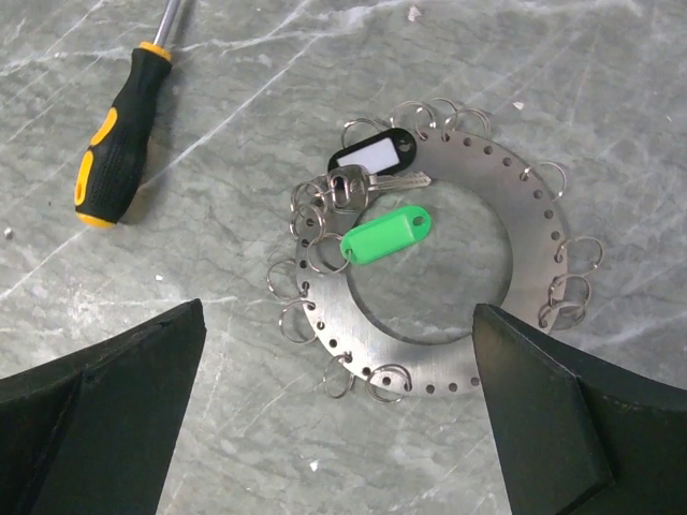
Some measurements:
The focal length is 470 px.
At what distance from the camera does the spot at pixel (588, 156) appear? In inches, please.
around 9.4 in
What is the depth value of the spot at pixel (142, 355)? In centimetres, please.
around 10.8 cm
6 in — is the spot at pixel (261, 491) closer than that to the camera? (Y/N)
N
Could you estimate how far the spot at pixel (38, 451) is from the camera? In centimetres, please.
around 7.3 cm
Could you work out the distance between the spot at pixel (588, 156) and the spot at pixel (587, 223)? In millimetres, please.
around 35 mm
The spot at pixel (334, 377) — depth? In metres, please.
around 0.251 m
